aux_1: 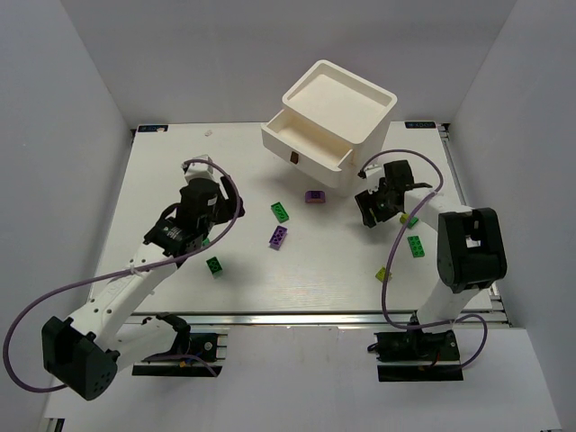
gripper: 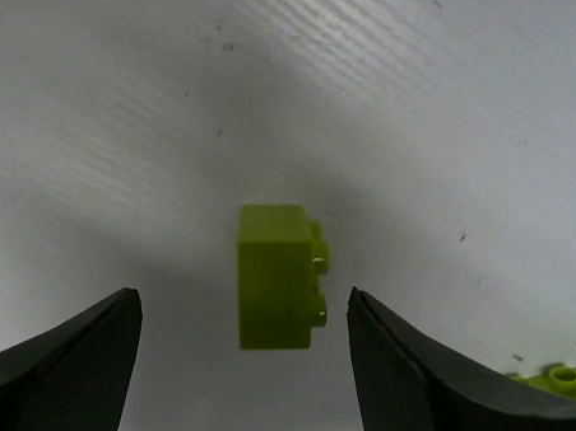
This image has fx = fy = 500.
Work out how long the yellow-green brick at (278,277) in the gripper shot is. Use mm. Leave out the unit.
42
